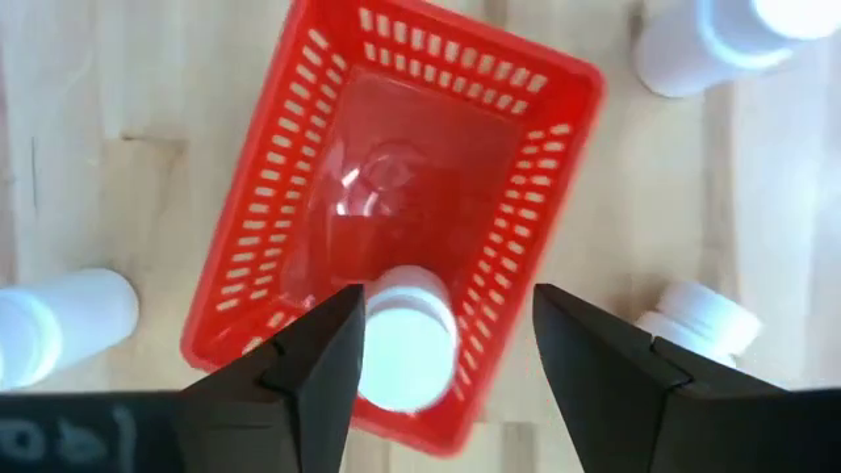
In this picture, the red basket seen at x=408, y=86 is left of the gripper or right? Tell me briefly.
Left, judging by the image.
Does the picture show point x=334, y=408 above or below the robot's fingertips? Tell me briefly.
In the picture, point x=334, y=408 is below the robot's fingertips.
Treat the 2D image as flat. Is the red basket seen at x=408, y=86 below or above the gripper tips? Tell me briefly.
In the 2D image, the red basket seen at x=408, y=86 is above the gripper tips.
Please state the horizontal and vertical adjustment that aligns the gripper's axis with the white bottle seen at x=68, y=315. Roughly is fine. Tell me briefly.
The gripper should go 155 millimeters left and 37 millimeters down.
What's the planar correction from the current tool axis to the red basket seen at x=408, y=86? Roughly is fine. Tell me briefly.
The gripper should go 16 millimeters left and 50 millimeters up.
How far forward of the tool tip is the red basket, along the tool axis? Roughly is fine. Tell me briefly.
118 millimeters ahead.
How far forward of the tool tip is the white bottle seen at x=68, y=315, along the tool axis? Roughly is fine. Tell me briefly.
The white bottle seen at x=68, y=315 is 54 millimeters ahead.
